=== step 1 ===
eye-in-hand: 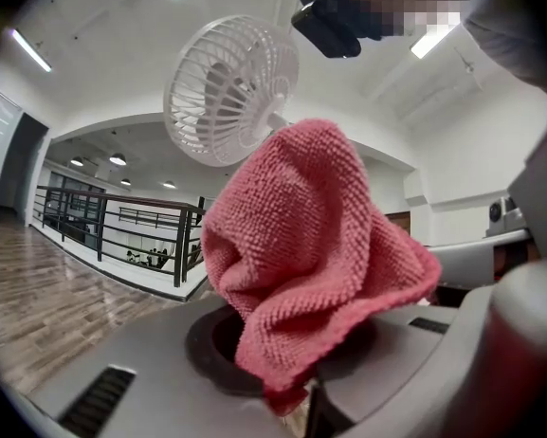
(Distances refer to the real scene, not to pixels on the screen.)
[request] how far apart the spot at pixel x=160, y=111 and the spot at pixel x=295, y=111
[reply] 1.77 meters
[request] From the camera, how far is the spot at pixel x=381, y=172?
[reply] 2.90 meters
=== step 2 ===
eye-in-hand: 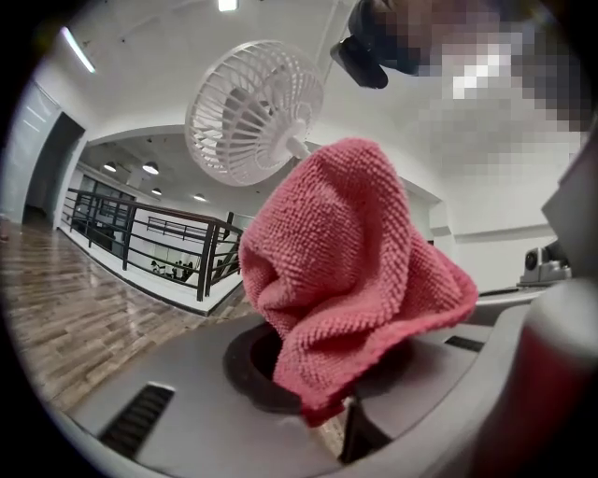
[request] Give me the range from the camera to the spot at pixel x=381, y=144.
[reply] 1.80 meters
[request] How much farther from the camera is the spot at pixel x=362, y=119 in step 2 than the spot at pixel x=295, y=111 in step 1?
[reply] 0.23 meters
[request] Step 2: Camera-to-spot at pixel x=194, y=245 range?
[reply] 5.35 meters
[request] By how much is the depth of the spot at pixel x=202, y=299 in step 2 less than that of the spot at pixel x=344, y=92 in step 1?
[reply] 0.51 meters
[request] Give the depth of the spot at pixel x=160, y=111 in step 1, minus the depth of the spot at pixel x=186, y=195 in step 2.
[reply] -3.99 meters
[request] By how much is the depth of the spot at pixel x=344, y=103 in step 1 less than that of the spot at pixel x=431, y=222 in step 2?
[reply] 0.58 meters
